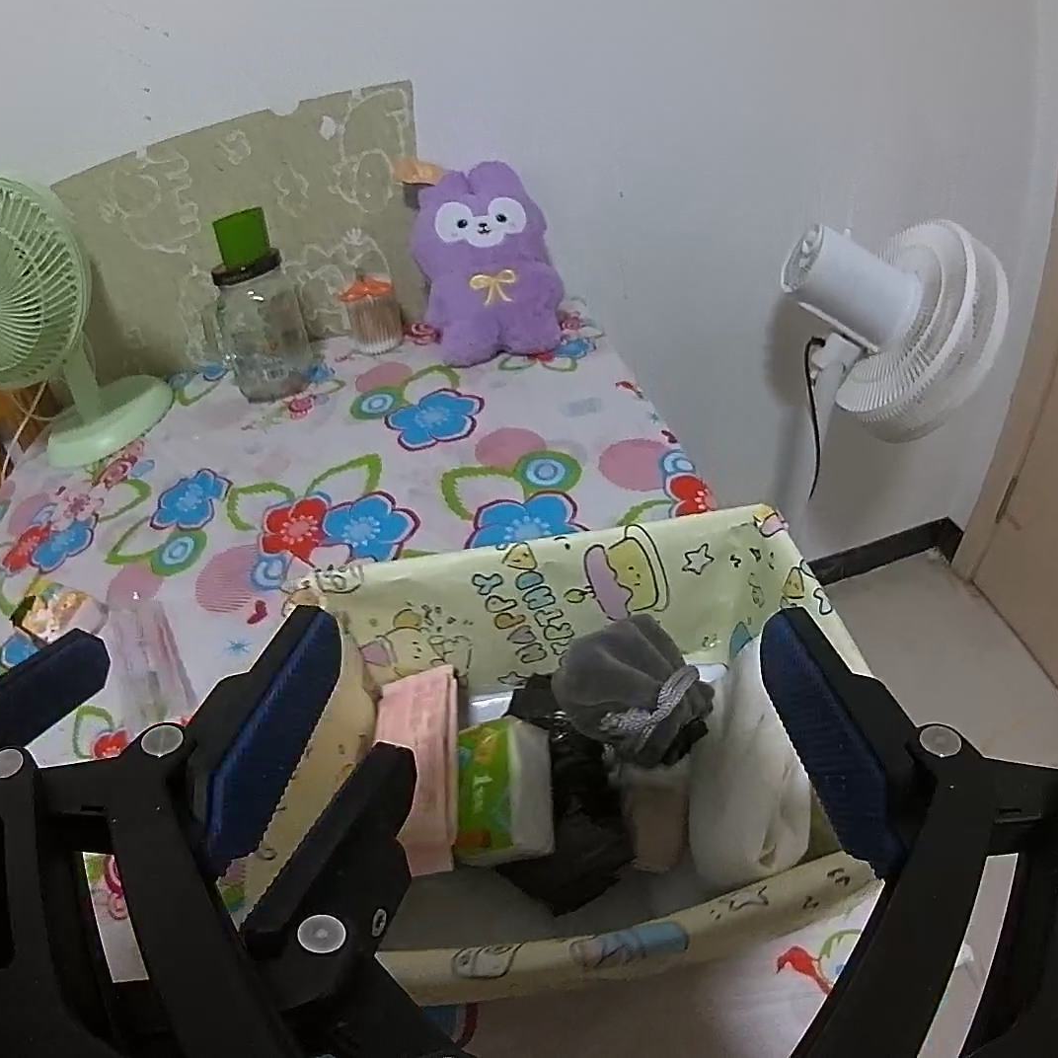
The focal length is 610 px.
Does the purple plush bunny measure wider than 30 centimeters? Answer in JSON. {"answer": false}
To end up at the white fan, should the purple plush bunny be nudged left or right? Answer in JSON. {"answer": "right"}
